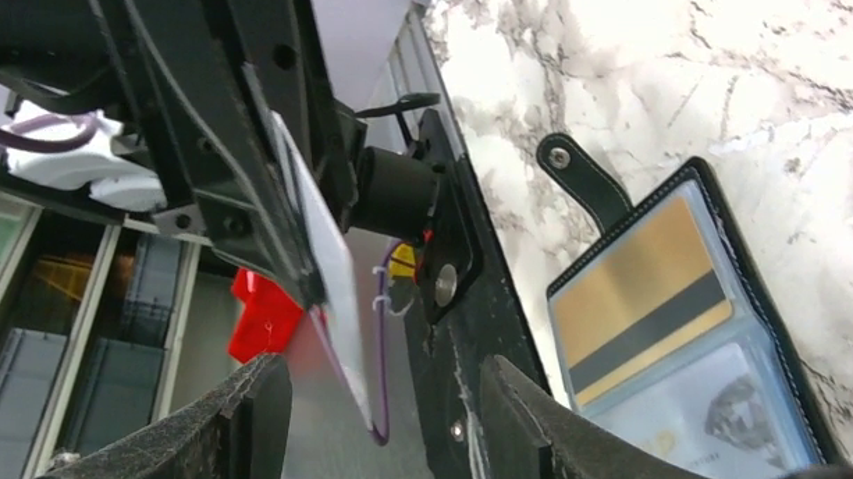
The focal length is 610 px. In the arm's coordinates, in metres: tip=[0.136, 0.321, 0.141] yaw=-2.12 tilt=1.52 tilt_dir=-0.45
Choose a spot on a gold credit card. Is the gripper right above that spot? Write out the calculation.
Gold credit card: at (644, 300)
Spot straight below the gripper: (728, 435)
Gap right in the picture ≈ -0.017 m
Gap up in the picture ≈ 0.061 m
Picture right, in the arm's axes = (cos(yaw), sin(yaw)) = (cos(-2.12), sin(-2.12)) = (-0.522, -0.853)
Picture up, in the arm's axes = (-sin(yaw), cos(yaw)) = (0.853, -0.522)
Move = gap right · picture right + gap up · picture up = -0.017 · (-0.522, -0.853) + 0.061 · (0.853, -0.522) = (0.061, -0.017) m
Target = tip + move = (0.136, 0.321) + (0.061, -0.017) = (0.197, 0.304) m
Length of the move = √(0.061² + (-0.017)²) = 0.063 m
Lined up (within 0.02 m)? 0.063 ≥ 0.02, so no
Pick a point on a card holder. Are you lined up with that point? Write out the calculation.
Card holder: at (676, 351)
Spot straight below the gripper: (728, 435)
Gap right in the picture ≈ -0.010 m
Gap up in the picture ≈ 0.035 m
Picture right, in the arm's axes = (cos(yaw), sin(yaw)) = (cos(-2.12), sin(-2.12)) = (-0.522, -0.853)
Picture up, in the arm's axes = (-sin(yaw), cos(yaw)) = (0.853, -0.522)
Move = gap right · picture right + gap up · picture up = -0.010 · (-0.522, -0.853) + 0.035 · (0.853, -0.522) = (0.035, -0.010) m
Target = tip + move = (0.136, 0.321) + (0.035, -0.010) = (0.171, 0.311) m
Length of the move = √(0.035² + (-0.010)²) = 0.036 m
Lined up (within 0.02 m)? 0.036 ≥ 0.02, so no
